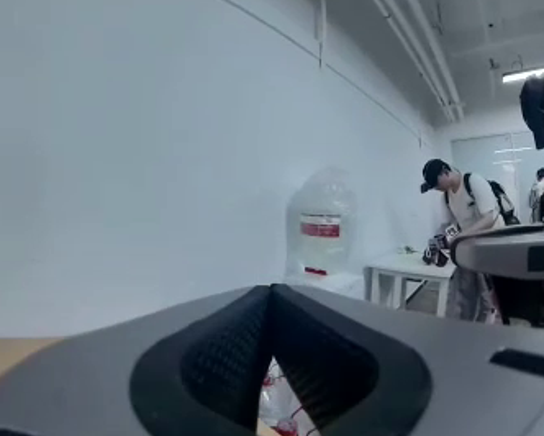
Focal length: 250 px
pixel (256, 200) z distance from camera = 1125 millimeters
est. distance pixel (115, 267) to pixel (420, 148) = 3779 millimeters
pixel (166, 238) camera distance = 849 millimeters
sensor-to-pixel (420, 148) distance = 3180 millimeters
direct distance pixel (166, 238)–pixel (281, 186) = 611 millimeters
d(pixel (292, 249), pixel (256, 200)) = 326 millimeters
